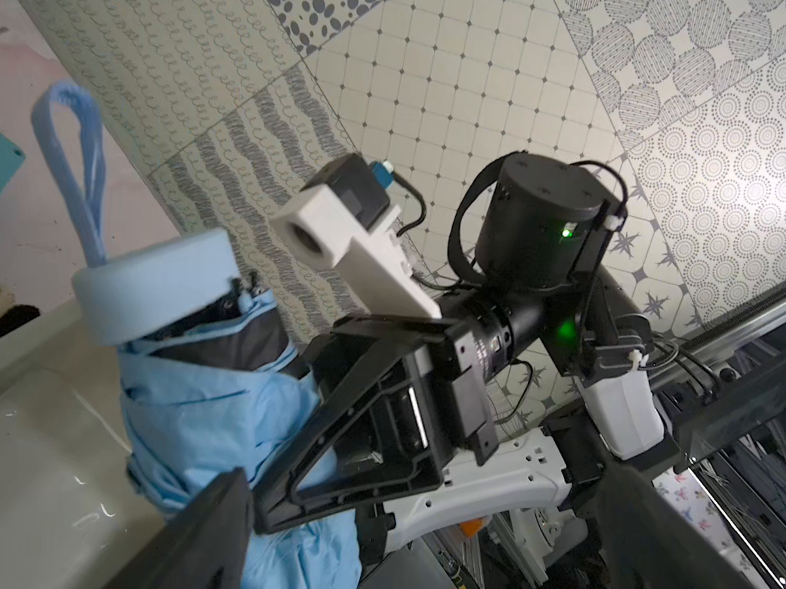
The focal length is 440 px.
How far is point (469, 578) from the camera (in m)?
0.842
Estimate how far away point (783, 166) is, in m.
0.657
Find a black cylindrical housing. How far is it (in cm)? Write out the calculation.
Position in the image: (549, 196)
Opposite edges: (520, 289), (562, 162)
Span in pixels = √((562 - 520)² + (289 - 162)²) = 134 px
Physical span ≈ 7.6 cm
Distance from the camera = focal length × physical span / span in pixels = 440 × 7.6 / 134 = 25.0 cm
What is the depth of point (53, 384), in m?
0.325
